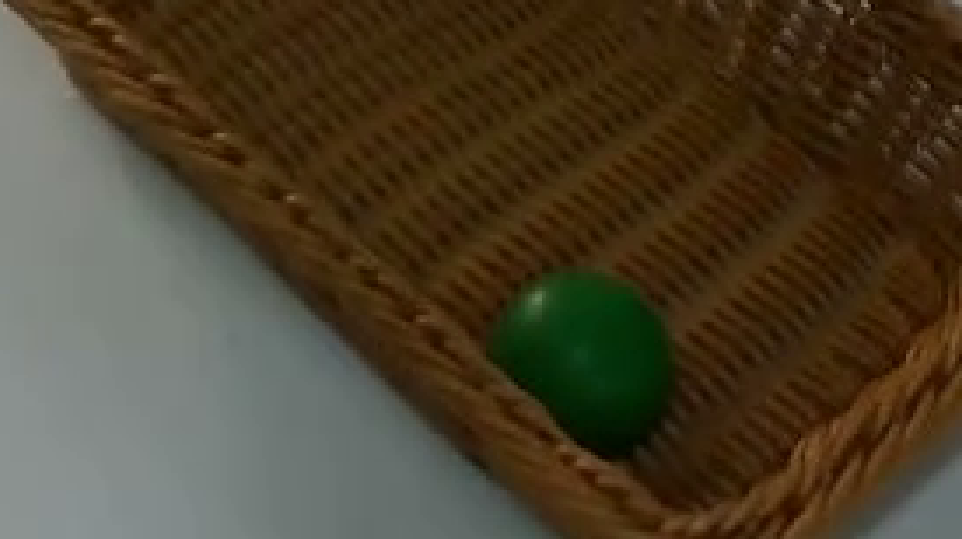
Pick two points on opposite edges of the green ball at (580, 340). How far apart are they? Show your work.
True size ≈ 4.3 cm
Opposite edges: (525, 288), (659, 416)
Apparent size = sqrt((659 - 525)^2 + (416 - 288)^2) = 185 px
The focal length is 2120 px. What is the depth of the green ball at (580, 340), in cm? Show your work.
Depth = focal length * true size / apparent size = 2120 * 4.3 / 185 = 49.3 cm
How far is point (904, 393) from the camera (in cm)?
47.7
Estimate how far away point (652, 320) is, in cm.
50.2
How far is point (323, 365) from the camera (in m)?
0.543
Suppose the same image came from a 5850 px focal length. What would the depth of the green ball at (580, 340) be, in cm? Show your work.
Depth = focal length * true size / apparent size = 5850 * 4.3 / 185 = 136.0 cm
